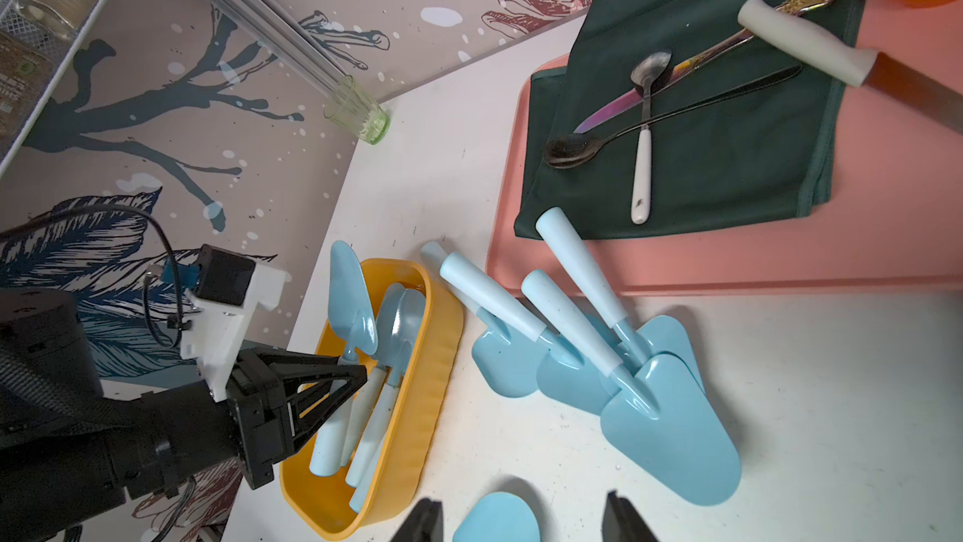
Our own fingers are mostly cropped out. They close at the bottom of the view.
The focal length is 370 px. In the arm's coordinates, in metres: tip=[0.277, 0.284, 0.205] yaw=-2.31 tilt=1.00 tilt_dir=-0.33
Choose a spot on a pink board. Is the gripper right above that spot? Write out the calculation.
Pink board: at (790, 251)
Spot straight below the gripper: (675, 494)
Gap right in the picture ≈ 0.096 m
Gap up in the picture ≈ 0.141 m
Picture right, in the arm's axes = (cos(yaw), sin(yaw)) = (cos(-2.31), sin(-2.31)) = (-0.674, -0.739)
Picture up, in the arm's axes = (-sin(yaw), cos(yaw)) = (0.739, -0.674)
Move = gap right × picture right + gap up × picture up = 0.096 × (-0.674, -0.739) + 0.141 × (0.739, -0.674) = (0.039, -0.166) m
Goal = tip + move = (0.277, 0.284) + (0.039, -0.166) = (0.316, 0.118) m
Distance to move = √(0.039² + (-0.166)²) = 0.171 m
Lined up (within 0.02 m)? 0.171 ≥ 0.02, so no
